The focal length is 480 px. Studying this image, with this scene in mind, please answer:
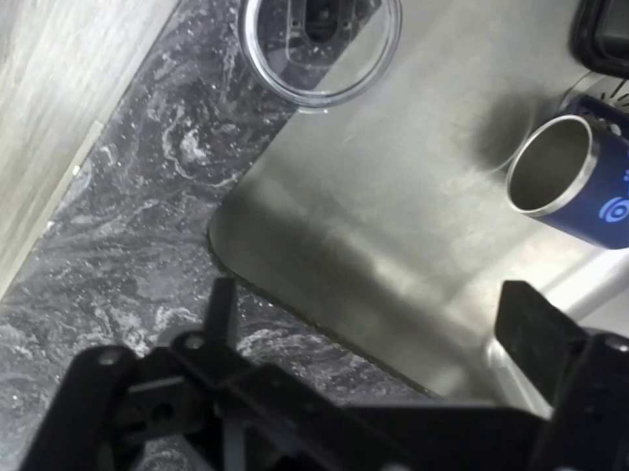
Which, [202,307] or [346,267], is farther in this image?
[346,267]

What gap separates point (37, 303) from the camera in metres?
0.362

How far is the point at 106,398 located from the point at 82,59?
1099 millimetres

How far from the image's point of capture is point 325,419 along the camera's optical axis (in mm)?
83

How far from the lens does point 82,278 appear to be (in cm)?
35.2

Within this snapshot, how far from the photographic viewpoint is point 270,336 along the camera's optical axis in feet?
1.299

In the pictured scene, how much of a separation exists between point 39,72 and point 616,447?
1.196 meters

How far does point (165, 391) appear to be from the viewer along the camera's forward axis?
0.109 meters

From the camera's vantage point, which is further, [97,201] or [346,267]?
[346,267]

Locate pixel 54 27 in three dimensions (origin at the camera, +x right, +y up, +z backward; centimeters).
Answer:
(-54.8, 44.0, -97.9)

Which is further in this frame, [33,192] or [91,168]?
[33,192]

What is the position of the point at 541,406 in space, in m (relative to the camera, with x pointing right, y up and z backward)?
(0.239, -0.181, -0.526)

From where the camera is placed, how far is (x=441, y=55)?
0.414m

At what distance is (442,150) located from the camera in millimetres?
460

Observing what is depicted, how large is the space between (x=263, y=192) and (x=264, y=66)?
0.201 meters

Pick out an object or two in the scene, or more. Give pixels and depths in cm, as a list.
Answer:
- blue cup [615, 190]: 40.5 cm
- sink [386, 216]: 49.3 cm

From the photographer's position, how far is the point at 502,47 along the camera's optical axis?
41.4 centimetres

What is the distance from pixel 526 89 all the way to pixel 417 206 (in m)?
0.139
